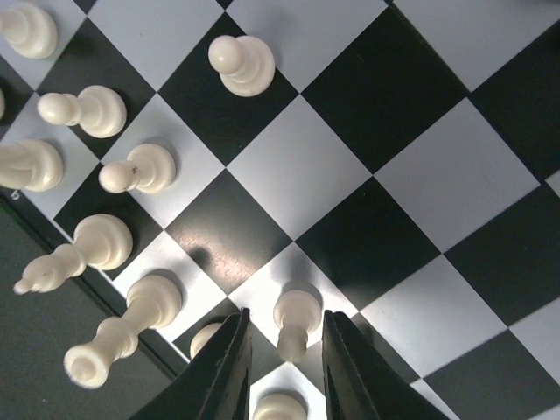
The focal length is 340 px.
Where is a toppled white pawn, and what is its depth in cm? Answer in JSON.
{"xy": [98, 108], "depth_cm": 10.1}
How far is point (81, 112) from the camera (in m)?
0.096
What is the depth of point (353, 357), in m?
0.065
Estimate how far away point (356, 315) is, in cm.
11.1
